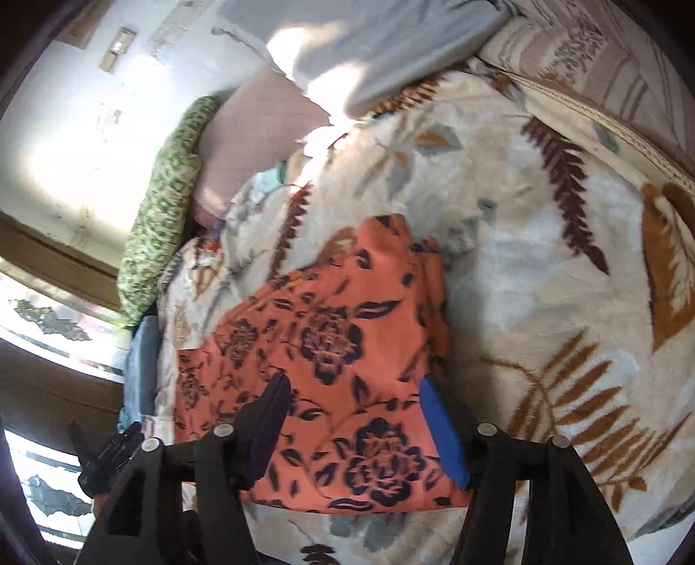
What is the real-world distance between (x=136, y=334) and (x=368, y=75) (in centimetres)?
99.2

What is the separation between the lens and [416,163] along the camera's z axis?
0.287 m

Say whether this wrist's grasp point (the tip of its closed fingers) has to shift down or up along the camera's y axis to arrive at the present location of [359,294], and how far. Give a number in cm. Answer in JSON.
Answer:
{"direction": "up", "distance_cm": 4.7}

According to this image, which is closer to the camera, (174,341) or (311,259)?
(311,259)

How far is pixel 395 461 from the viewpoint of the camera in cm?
16.7

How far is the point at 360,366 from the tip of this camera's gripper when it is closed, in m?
0.094

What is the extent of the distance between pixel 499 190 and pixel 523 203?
3.2cm

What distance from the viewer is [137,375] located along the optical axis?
587 mm

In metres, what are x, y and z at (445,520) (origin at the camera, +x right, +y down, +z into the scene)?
(0.071, 0.165, 0.148)

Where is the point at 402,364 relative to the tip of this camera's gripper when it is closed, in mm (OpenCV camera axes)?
(37, 9, 71)

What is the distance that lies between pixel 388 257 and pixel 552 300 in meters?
0.142

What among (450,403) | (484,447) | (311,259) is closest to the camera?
(484,447)

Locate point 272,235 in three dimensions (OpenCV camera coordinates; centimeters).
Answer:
(-13.8, -12.1, 43.5)

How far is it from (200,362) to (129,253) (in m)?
0.559

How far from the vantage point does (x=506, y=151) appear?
0.712ft

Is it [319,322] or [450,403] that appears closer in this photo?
[450,403]

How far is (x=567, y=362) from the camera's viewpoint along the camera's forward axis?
0.134 m

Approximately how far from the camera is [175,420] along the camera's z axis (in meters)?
0.389

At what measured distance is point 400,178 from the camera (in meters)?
0.299

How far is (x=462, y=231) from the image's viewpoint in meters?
0.222

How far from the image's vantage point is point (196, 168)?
503 millimetres

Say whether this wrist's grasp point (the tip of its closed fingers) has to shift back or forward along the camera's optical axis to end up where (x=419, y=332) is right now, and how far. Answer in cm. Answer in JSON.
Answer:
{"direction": "forward", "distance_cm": 6.7}

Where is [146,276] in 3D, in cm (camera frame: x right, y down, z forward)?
(-63.9, -9.0, 64.7)

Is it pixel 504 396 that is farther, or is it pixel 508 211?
pixel 508 211

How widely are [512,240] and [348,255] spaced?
0.168 meters

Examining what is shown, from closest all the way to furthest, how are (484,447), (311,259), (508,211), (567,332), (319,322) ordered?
(484,447), (567,332), (508,211), (319,322), (311,259)

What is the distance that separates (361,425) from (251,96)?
64.5 centimetres
